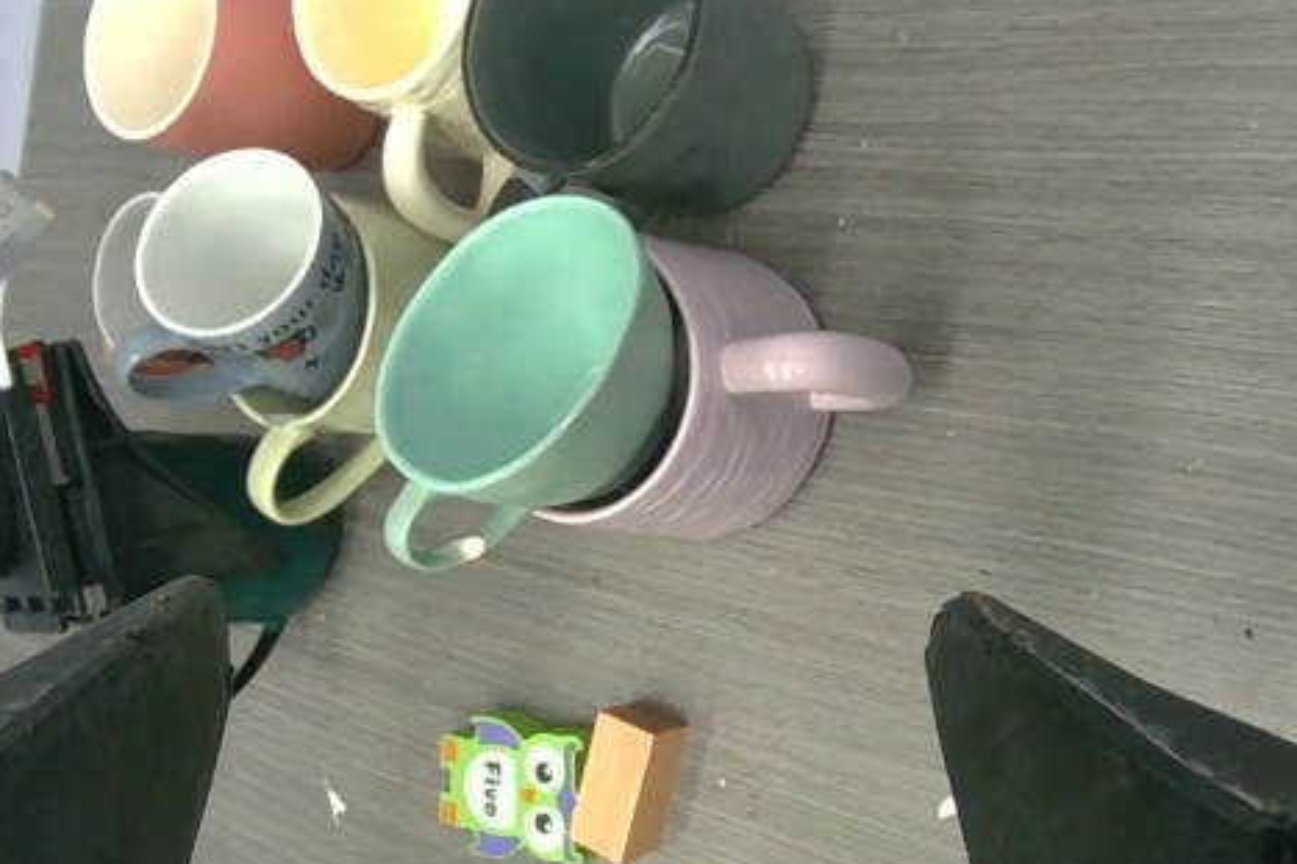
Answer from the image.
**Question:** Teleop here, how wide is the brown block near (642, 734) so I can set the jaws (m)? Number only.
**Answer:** 0.034

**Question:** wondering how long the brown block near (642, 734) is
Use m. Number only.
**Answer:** 0.055

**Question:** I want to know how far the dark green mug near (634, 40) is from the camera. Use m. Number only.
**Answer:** 0.439

